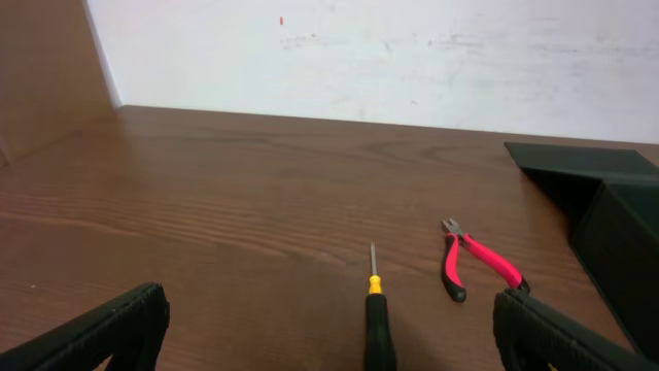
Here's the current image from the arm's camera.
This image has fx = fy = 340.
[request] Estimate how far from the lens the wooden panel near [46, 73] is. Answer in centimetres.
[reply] about 55.2 centimetres
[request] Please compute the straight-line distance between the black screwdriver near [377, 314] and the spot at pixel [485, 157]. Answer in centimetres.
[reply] about 34.8 centimetres
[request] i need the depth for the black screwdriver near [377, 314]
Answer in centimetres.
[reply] about 26.9 centimetres
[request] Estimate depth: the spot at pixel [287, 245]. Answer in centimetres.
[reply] about 35.4 centimetres
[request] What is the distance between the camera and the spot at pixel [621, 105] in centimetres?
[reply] about 51.8 centimetres
